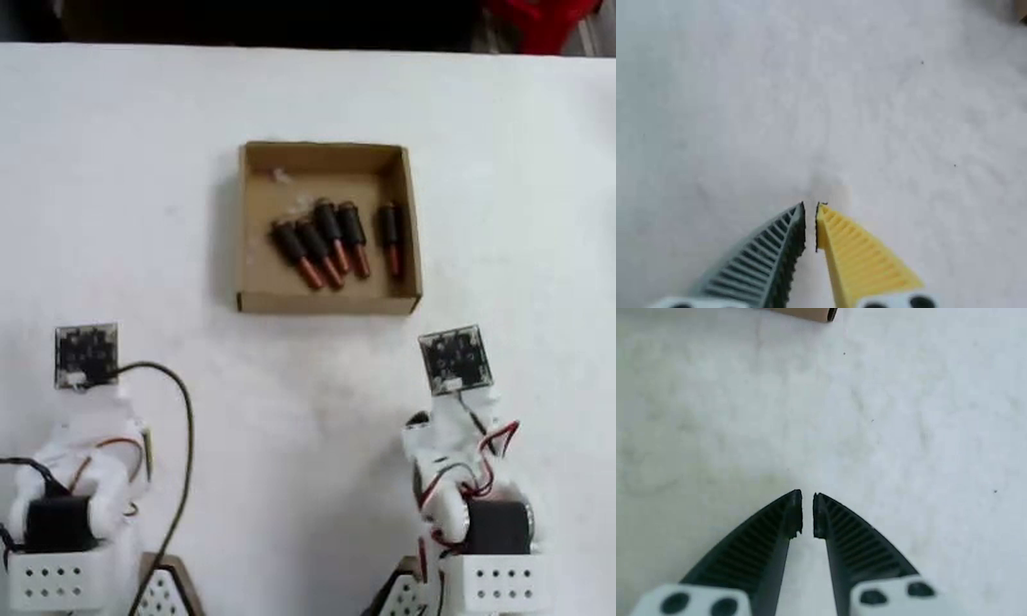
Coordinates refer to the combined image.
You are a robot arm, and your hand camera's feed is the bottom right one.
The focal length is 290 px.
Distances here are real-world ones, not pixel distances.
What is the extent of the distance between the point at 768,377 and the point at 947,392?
97mm

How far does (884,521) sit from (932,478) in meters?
0.035

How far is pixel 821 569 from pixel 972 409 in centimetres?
11.6

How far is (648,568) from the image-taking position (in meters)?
0.131

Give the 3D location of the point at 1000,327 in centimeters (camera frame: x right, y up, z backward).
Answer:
(10.4, 7.8, -16.9)

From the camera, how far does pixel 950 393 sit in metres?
0.161

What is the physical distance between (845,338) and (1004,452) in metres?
0.106

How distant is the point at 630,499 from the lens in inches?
5.29

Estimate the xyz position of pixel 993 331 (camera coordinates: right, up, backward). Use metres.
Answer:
(0.099, 0.075, -0.168)

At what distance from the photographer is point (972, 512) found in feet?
0.497

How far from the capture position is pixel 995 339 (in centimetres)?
16.7

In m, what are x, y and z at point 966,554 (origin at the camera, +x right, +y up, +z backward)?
(0.073, -0.046, -0.147)

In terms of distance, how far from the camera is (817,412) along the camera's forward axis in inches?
5.95

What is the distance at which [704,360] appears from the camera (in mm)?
149

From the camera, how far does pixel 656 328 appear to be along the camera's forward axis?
0.149 meters

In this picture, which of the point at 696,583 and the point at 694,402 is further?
the point at 694,402

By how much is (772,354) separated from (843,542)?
0.102 metres

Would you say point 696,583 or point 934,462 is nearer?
point 696,583

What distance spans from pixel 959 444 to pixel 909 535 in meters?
0.056

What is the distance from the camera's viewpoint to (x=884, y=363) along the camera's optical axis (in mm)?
159
